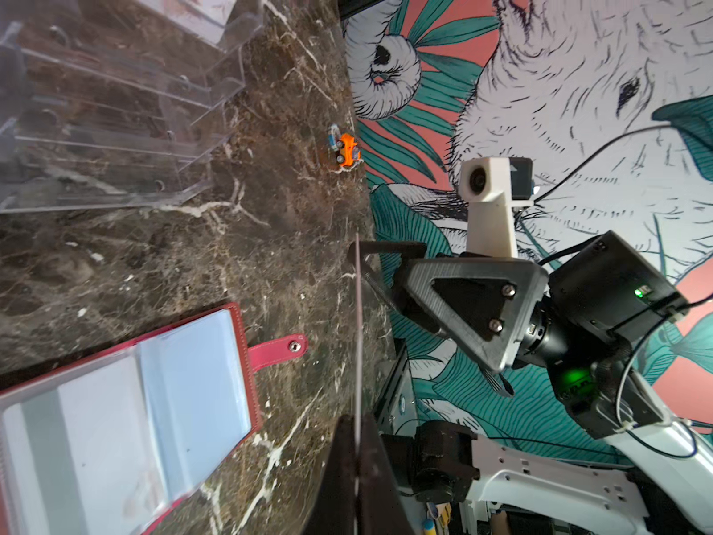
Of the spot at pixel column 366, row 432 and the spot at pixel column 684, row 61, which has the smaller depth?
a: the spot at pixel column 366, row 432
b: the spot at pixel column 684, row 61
a
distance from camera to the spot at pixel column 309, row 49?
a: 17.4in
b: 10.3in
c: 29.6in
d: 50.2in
a
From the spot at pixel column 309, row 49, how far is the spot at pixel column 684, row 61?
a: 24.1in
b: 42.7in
a
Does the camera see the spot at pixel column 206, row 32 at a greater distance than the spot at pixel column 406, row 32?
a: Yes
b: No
b
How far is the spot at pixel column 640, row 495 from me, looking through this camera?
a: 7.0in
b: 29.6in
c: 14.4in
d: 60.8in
c
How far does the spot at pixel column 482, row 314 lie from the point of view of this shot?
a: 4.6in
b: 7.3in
b
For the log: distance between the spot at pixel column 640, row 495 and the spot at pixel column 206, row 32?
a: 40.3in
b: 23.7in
b
